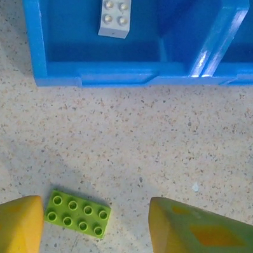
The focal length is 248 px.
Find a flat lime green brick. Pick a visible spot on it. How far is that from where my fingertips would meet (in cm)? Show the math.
Where the fingertips would meet: at (95, 210), depth ≈ 9.3 cm
Flat lime green brick: at (78, 213), depth ≈ 24.7 cm
Forward = object depth - fingertip depth = 24.7 - 9.3 = 15.4 cm
Right of the fingertips ≈ -1.5 cm
Down from the fingertips ≈ 6.0 cm
Straight-line distance = sqrt(forward^2 + right^2 + down^2) = sqrt(15.4^2 + (-1.5)^2 + 6.0^2) = 16.6 cm
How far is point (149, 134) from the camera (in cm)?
27.6
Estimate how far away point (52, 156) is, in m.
0.261
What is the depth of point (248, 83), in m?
0.266
